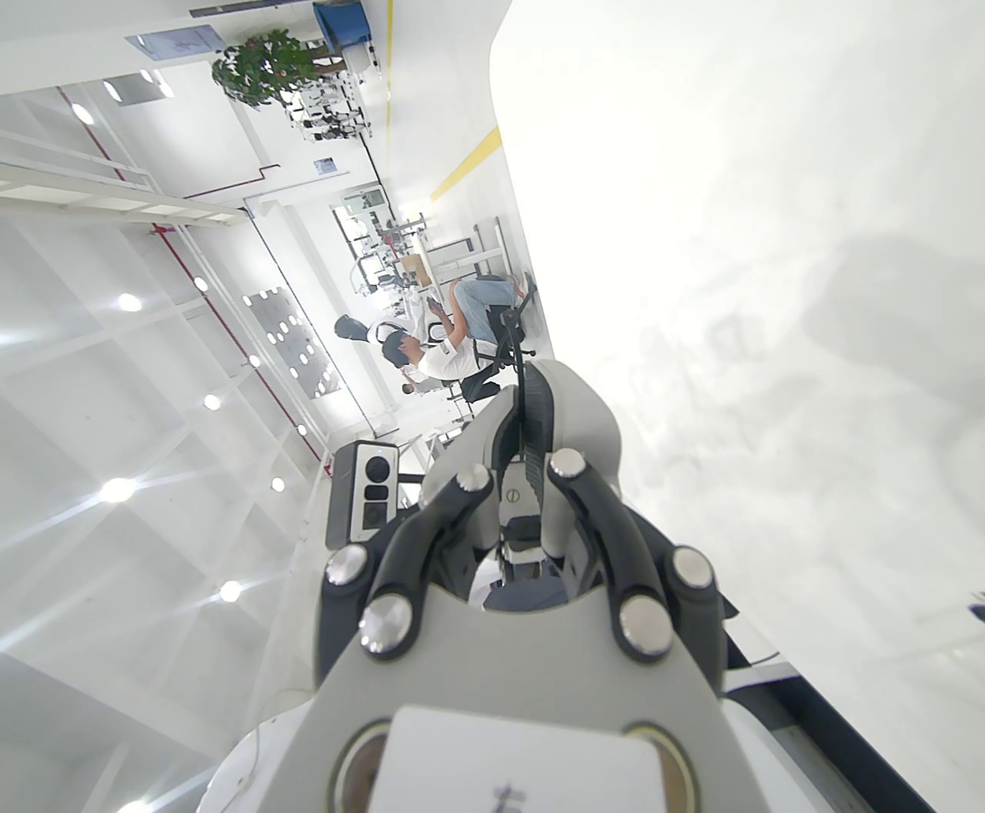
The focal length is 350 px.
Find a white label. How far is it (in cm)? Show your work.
Position in the image: (442, 761)
Opposite edges: (382, 759), (659, 759)
Span in pixels = 659 − 382 = 277 px
True span ≈ 3.5 cm
Depth = focal length × true span / span in pixels = 350 × 3.5 / 277 = 4.4 cm
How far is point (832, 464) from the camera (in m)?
0.194
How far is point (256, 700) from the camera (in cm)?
381.2
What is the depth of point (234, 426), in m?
4.964
